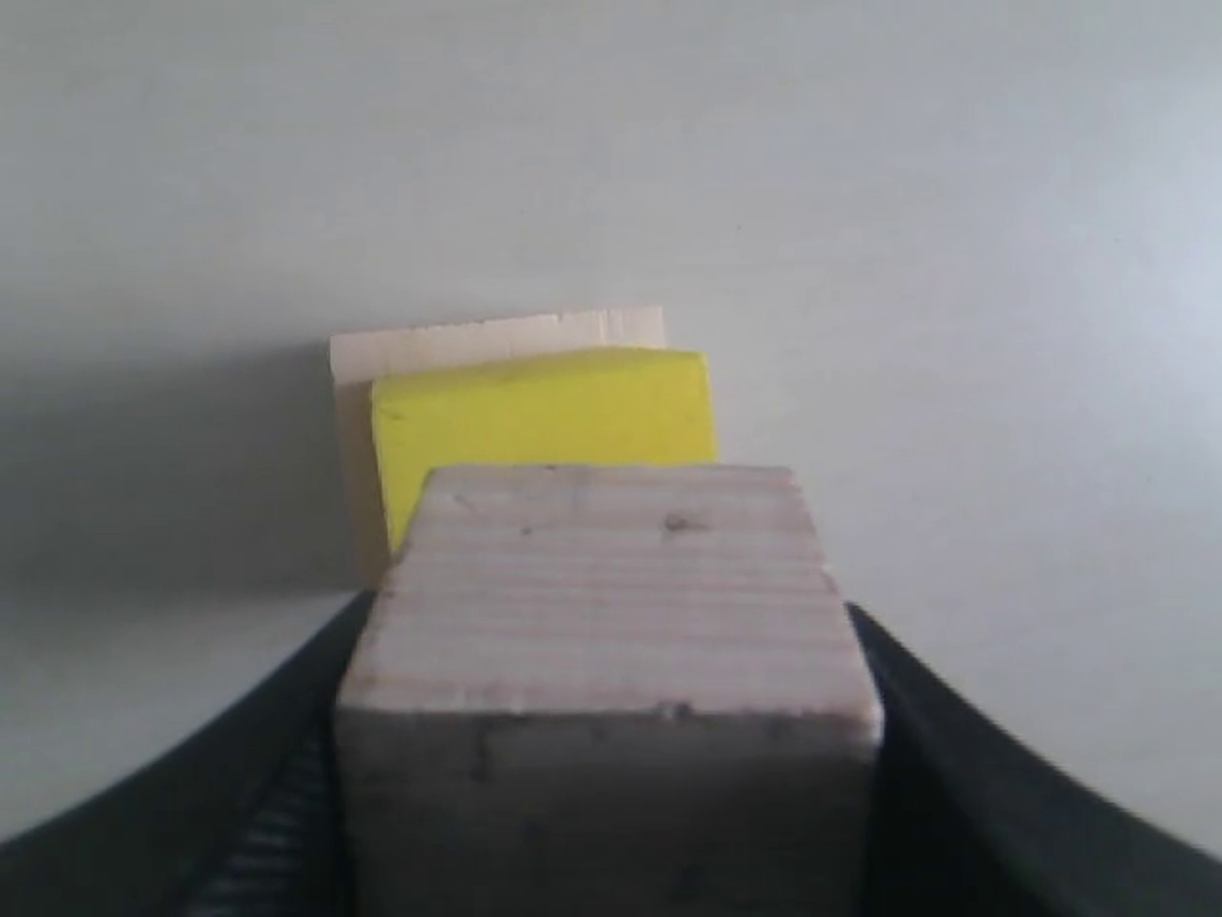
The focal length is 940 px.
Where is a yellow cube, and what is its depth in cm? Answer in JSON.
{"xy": [608, 405], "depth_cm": 16.7}
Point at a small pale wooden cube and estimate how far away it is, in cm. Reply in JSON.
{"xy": [608, 711], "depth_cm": 7.9}
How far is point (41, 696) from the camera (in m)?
0.275
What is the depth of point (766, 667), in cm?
8.5
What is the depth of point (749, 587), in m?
0.096
